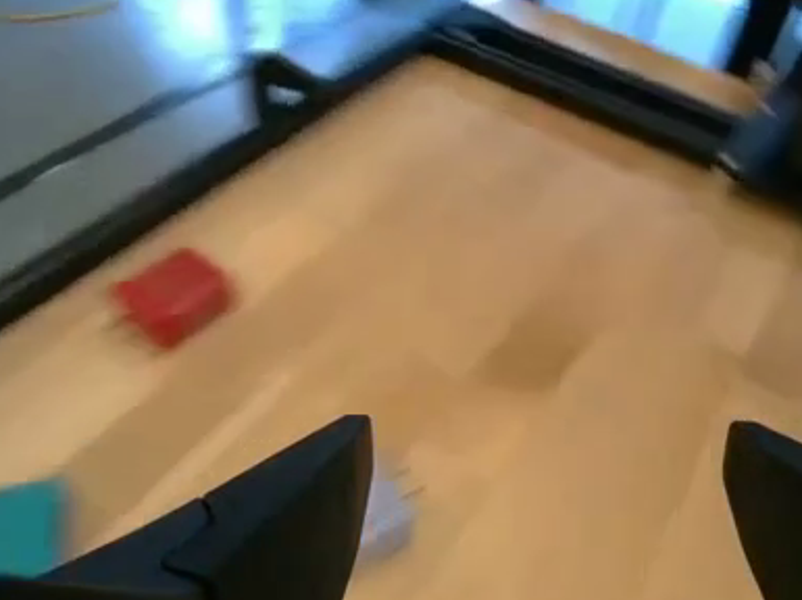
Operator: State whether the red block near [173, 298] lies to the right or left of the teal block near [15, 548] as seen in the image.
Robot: right
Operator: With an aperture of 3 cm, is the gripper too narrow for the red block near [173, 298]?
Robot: yes
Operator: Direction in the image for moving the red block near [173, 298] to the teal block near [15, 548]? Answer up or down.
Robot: down
